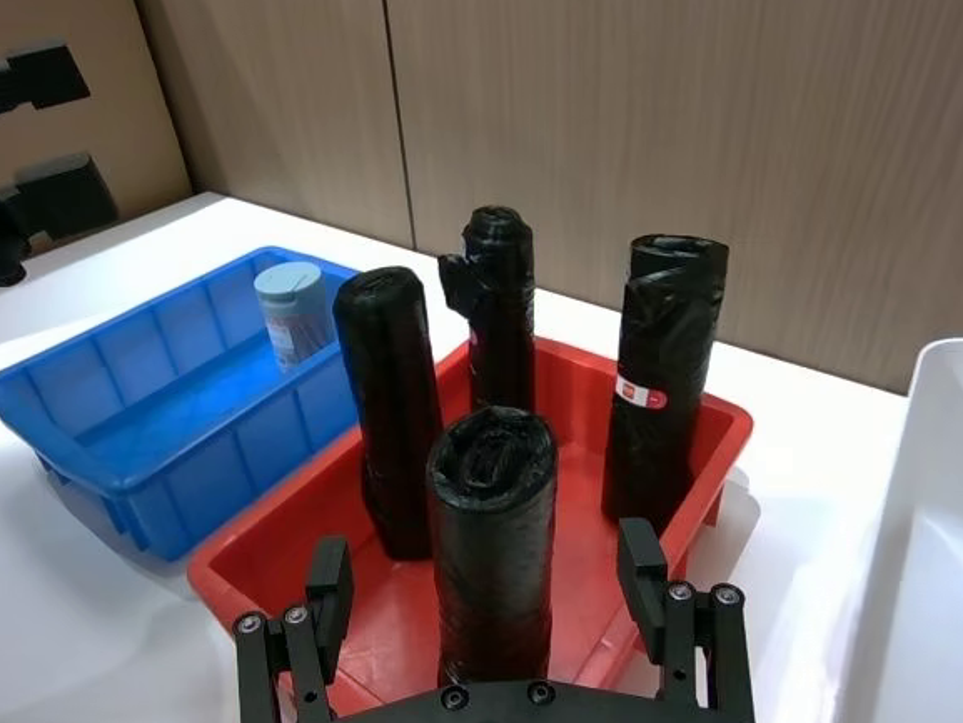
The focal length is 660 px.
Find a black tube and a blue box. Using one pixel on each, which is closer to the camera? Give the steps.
Black tube: pixel (491, 525), depth: about 18.7 cm
Blue box: pixel (121, 423), depth: about 47.8 cm
Depths: 18.7 < 47.8
Answer: black tube
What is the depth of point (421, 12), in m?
0.550
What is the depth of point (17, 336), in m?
0.604
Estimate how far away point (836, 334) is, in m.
0.470
